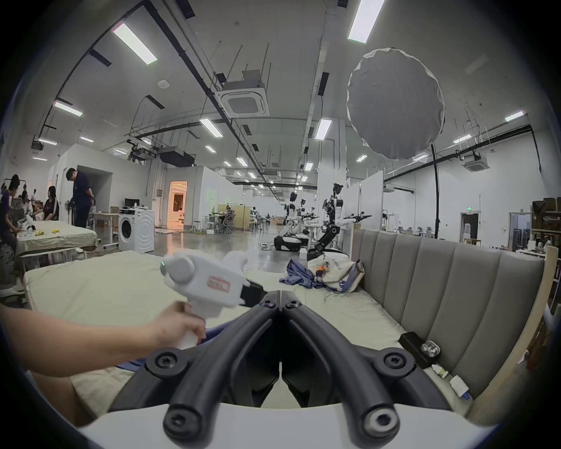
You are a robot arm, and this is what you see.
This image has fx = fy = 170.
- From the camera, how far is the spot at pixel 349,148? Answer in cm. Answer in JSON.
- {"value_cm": 672.5}
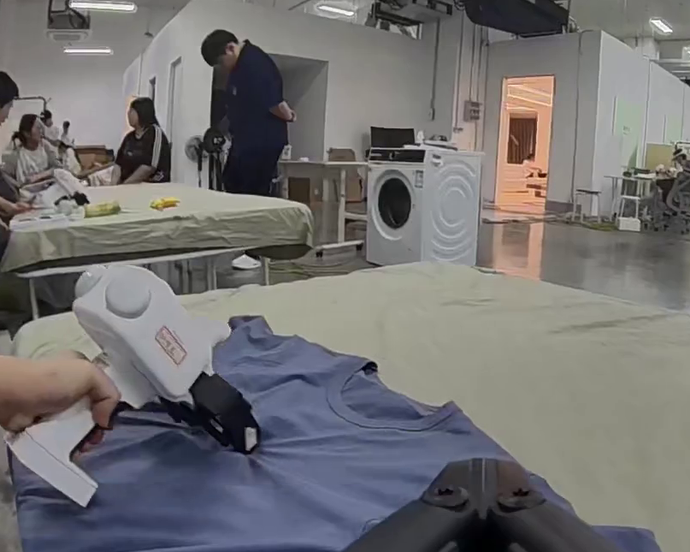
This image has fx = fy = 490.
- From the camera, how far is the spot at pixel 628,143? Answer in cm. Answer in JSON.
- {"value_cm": 639.4}
